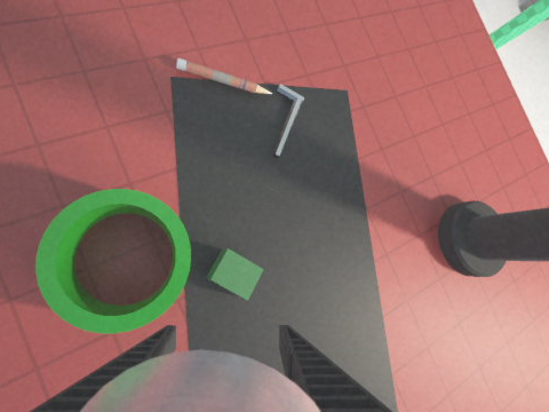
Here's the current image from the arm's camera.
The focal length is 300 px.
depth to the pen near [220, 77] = 0.29 metres
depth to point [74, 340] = 0.22 metres
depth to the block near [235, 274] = 0.25 metres
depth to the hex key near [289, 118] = 0.32 metres
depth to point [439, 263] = 0.37 metres
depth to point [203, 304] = 0.26 metres
